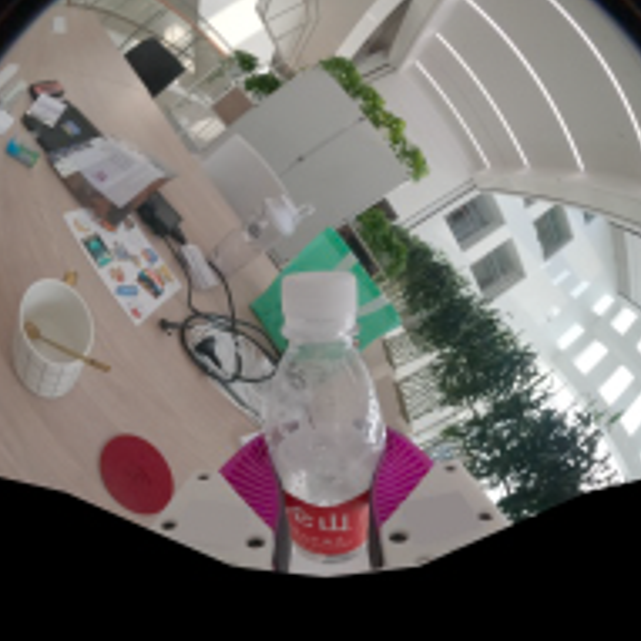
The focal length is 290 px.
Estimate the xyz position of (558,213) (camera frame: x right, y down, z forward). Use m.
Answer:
(5.053, -2.233, 4.294)

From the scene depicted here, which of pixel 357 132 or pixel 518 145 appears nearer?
pixel 357 132

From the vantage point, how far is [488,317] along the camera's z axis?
2962 millimetres

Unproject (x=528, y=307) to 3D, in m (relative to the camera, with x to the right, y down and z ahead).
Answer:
(4.266, -0.239, 4.906)

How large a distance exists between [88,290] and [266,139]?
2.825 m

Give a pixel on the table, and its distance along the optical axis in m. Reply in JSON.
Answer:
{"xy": [152, 357], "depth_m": 0.341}

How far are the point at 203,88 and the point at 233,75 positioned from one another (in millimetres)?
534

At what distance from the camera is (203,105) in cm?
275.5

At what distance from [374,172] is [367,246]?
785 millimetres

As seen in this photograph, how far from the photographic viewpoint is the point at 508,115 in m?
3.938

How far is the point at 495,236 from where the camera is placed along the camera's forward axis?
6071 millimetres

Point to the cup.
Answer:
(55, 330)

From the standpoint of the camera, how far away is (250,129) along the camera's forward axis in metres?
2.429

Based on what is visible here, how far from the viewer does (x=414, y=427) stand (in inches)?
109.06

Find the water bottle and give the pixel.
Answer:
[323,407]

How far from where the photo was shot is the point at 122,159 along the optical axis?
40.5 cm

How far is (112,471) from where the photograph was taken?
0.201m

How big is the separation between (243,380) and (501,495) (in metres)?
2.216

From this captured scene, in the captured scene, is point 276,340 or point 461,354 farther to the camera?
point 461,354

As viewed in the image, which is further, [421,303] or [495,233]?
[495,233]
